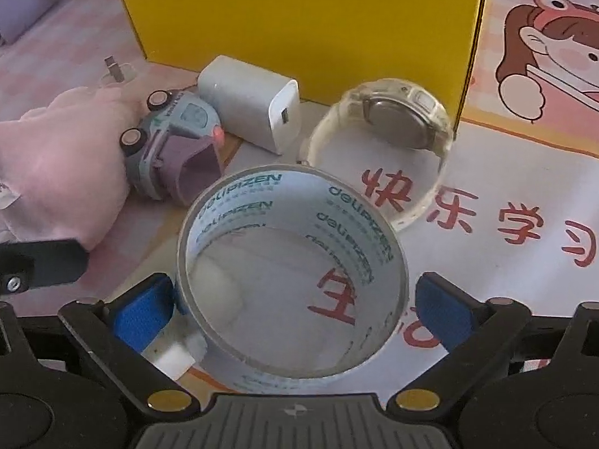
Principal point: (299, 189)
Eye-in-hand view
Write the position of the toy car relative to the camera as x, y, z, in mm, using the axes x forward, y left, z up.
(209, 59, 13)
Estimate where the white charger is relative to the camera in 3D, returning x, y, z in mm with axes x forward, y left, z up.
(219, 21, 35)
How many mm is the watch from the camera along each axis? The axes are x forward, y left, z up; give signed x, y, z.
(218, -53, 28)
